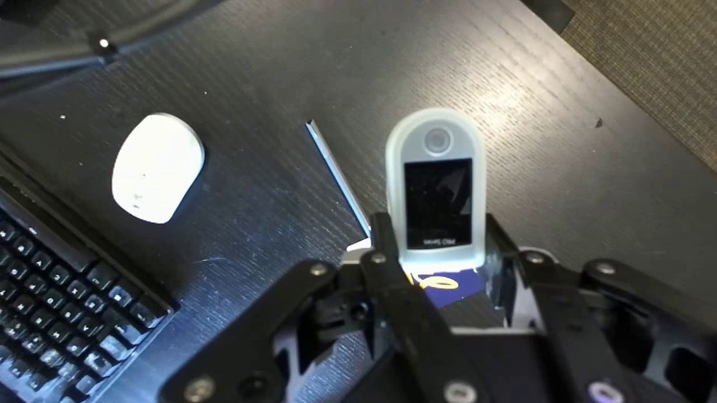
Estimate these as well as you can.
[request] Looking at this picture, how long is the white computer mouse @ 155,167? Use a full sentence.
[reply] The span of the white computer mouse @ 155,167 along its longest direction is 96 mm.
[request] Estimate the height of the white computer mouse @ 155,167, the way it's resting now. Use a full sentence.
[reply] In this pose, the height of the white computer mouse @ 155,167 is 27 mm.
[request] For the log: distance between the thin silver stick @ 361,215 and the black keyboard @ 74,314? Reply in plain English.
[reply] Straight-line distance, the thin silver stick @ 361,215 to the black keyboard @ 74,314: 263 mm.
